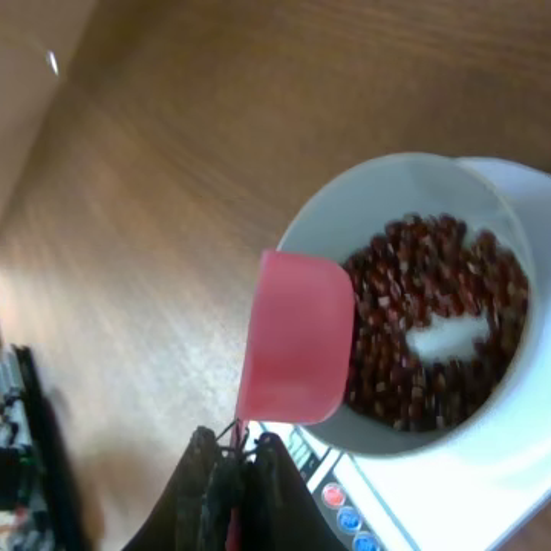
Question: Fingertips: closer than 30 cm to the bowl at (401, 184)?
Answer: Yes.

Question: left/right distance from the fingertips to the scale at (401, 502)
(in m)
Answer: 0.072 m to the right or so.

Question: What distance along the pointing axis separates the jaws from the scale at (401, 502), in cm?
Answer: Around 9.4 cm to go.

